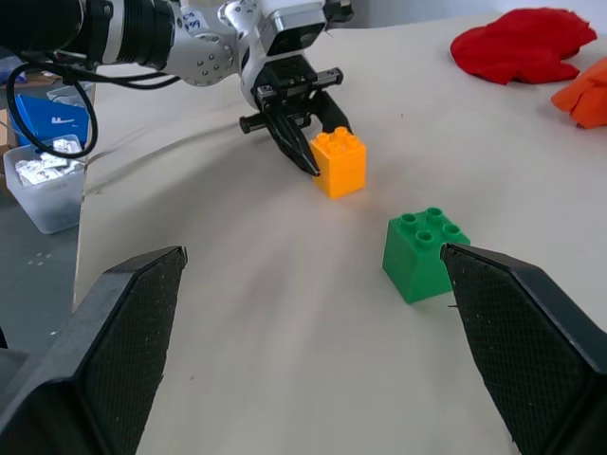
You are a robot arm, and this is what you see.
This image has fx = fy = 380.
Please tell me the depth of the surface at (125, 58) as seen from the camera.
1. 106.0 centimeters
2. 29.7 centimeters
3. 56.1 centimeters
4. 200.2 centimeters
2
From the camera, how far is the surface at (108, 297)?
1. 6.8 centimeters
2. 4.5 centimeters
1
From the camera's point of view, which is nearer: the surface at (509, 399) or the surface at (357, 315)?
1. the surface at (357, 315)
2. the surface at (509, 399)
2
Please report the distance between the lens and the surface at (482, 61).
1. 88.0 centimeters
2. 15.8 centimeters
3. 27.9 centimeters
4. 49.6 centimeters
4
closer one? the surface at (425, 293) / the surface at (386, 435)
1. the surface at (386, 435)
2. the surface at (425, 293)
1
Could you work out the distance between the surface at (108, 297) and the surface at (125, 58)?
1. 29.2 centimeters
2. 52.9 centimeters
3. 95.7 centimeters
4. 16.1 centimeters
1
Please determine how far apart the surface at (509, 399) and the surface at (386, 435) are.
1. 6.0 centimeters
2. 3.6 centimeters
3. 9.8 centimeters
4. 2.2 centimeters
3
